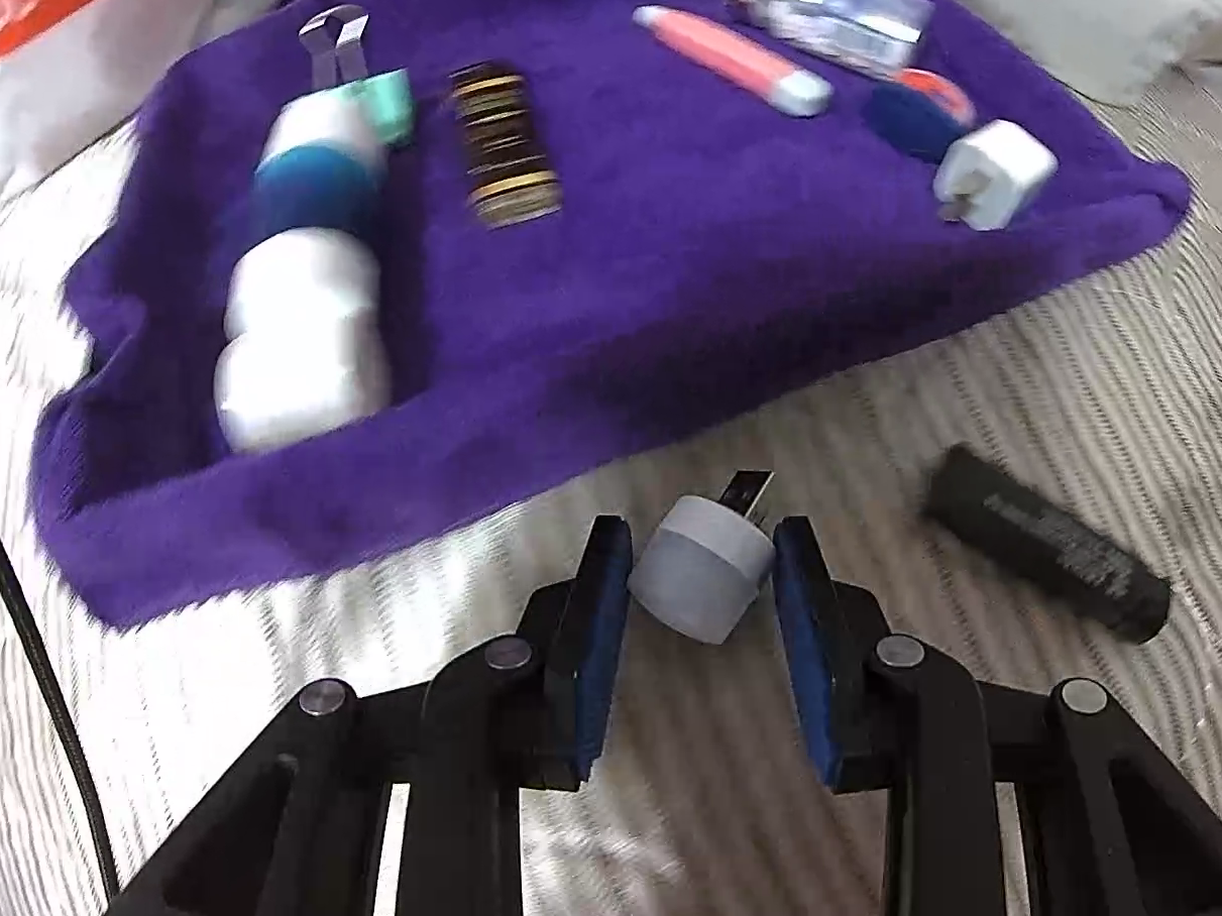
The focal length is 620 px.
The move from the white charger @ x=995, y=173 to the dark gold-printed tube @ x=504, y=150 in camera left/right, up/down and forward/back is 0.149 m left, 0.003 m up and 0.002 m back.
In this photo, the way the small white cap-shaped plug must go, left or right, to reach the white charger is right.
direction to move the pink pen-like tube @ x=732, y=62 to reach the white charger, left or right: right
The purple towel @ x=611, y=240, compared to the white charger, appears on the left side in the image.
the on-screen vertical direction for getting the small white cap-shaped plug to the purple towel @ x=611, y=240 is up
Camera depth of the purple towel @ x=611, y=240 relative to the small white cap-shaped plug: farther.
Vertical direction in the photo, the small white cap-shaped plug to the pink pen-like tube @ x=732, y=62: up.
